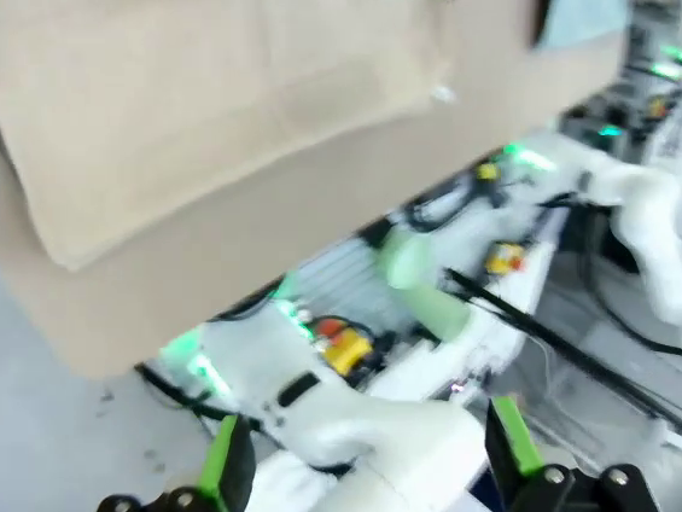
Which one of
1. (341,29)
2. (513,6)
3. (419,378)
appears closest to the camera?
(341,29)

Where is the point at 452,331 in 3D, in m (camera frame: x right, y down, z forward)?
(0.218, 0.147, 0.836)

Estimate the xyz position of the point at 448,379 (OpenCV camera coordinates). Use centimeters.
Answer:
(32.8, 37.5, 127.7)

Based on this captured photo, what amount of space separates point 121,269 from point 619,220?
3.028 feet

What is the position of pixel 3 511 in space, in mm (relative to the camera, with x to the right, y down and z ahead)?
(-1453, 1086, 1239)

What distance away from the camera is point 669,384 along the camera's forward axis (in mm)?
2659

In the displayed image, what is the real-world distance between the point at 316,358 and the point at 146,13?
17.73 inches

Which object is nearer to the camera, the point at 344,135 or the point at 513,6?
the point at 344,135

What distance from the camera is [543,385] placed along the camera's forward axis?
2.89 meters

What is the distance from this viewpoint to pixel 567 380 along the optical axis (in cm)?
279.1

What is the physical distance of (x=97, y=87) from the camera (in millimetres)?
237

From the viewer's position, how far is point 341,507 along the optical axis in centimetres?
40.6

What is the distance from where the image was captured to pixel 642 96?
70.39 inches

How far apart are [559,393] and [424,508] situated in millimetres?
2913

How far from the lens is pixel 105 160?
0.27m

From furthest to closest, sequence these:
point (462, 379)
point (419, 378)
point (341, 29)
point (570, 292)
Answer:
1. point (570, 292)
2. point (462, 379)
3. point (419, 378)
4. point (341, 29)

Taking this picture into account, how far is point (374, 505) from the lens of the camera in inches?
15.66

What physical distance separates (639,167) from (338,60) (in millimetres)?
860

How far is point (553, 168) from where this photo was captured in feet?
3.04

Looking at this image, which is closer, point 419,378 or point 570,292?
point 419,378

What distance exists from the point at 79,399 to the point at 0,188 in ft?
4.74

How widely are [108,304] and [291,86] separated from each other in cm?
23.3

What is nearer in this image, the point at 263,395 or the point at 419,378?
the point at 263,395
